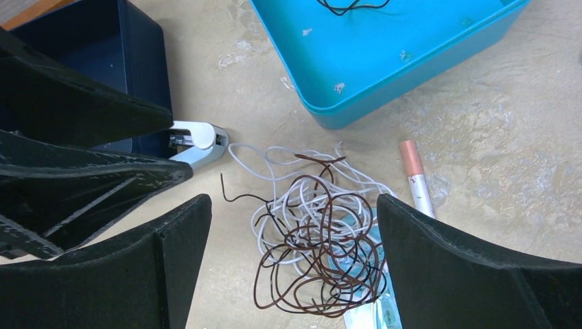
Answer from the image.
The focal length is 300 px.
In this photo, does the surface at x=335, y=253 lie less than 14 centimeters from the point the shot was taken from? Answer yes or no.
No.
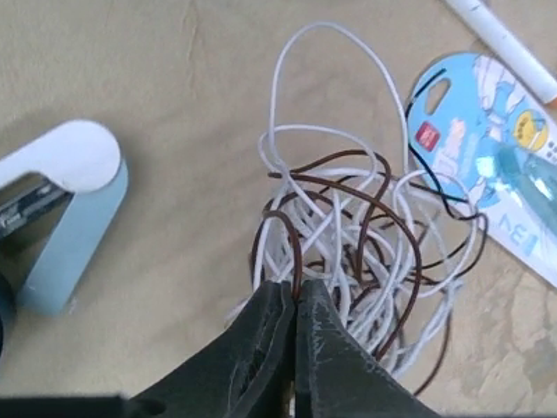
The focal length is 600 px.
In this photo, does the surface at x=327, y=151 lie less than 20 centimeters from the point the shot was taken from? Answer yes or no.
No.
